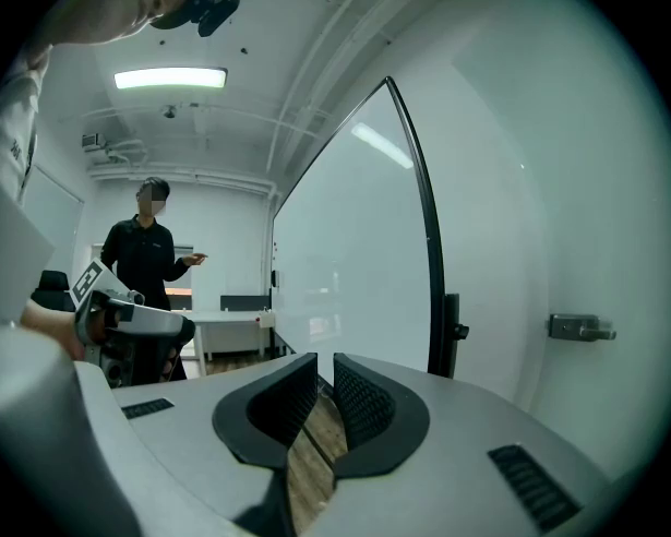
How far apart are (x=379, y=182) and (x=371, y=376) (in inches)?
14.20

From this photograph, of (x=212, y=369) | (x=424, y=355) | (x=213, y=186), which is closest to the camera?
(x=424, y=355)

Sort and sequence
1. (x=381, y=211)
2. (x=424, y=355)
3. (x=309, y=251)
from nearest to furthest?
1. (x=424, y=355)
2. (x=381, y=211)
3. (x=309, y=251)

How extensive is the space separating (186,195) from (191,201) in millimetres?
151

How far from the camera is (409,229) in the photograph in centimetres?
27.0

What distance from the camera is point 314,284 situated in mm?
577

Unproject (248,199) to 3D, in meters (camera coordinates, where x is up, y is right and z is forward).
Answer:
(1.252, -1.559, 2.615)

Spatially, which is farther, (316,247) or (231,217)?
(231,217)

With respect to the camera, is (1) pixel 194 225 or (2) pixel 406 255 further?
(1) pixel 194 225

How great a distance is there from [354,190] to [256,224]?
2.743 meters

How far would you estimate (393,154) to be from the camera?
11.59 inches

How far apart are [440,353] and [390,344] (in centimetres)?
10.4

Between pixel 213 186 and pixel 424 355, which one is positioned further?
pixel 213 186

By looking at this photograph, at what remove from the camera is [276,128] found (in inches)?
73.80

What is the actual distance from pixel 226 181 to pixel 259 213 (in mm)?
782

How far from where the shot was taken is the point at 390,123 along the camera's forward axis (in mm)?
293

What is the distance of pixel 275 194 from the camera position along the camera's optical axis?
2.670 meters

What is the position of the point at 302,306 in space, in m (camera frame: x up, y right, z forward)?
(-0.157, -0.136, 0.668)

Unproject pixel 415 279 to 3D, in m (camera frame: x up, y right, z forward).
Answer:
(-0.019, 0.133, 0.259)

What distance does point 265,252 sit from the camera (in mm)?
2677

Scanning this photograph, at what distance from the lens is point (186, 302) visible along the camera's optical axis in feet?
6.199

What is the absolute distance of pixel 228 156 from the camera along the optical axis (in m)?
2.269

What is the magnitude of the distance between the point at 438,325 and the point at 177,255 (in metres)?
3.097
